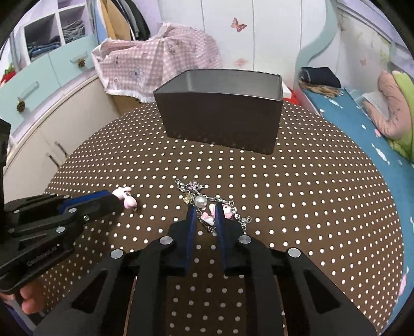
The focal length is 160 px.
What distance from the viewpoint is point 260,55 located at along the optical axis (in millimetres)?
1010

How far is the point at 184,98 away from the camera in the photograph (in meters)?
0.156

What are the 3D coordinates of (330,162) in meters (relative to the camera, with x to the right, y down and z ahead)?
(0.156, -0.013, 0.153)

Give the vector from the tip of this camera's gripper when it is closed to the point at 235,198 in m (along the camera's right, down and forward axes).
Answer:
(0.028, -0.012, 0.014)

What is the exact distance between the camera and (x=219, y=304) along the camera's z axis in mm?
88

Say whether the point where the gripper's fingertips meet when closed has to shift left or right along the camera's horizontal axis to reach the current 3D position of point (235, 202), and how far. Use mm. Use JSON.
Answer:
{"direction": "right", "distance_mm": 27}

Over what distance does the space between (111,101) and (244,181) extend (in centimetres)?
98.5

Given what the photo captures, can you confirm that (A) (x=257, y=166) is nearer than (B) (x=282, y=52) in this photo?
Yes

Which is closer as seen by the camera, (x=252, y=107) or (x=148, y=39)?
(x=252, y=107)

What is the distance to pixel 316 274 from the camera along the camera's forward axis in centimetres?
4.6

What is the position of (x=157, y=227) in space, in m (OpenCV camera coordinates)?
(-0.042, 0.050, 0.134)

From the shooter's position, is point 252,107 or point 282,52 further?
point 282,52

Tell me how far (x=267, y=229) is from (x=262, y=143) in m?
0.091

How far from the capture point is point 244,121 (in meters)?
0.153

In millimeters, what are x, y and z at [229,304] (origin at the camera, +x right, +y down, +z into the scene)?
(19, 97, 86)

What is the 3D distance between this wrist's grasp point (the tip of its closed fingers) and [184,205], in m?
0.026

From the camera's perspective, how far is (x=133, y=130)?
0.243m

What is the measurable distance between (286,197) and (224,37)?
4.580ft

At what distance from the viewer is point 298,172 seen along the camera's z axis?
0.151 m

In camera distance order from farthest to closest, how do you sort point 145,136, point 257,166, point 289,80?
point 289,80, point 145,136, point 257,166

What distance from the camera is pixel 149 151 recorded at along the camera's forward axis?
0.201 metres

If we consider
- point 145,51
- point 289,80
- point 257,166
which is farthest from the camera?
point 289,80

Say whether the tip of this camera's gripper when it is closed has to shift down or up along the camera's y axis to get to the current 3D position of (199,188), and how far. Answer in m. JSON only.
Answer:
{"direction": "up", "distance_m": 0.021}

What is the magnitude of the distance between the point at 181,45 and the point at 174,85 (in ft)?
2.130

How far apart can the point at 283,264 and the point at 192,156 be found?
0.487 ft

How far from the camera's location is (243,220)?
5.04 inches

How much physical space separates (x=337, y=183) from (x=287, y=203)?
0.247 feet
